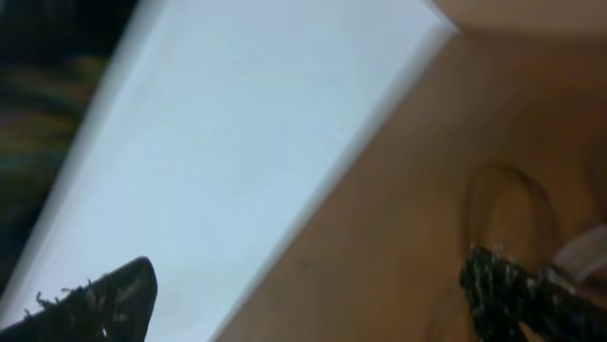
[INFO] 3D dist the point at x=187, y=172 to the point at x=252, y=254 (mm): 213
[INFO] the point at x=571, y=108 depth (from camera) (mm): 306
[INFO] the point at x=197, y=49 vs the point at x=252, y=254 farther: point at x=252, y=254
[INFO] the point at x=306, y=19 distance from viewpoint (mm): 451
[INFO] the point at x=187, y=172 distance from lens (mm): 505
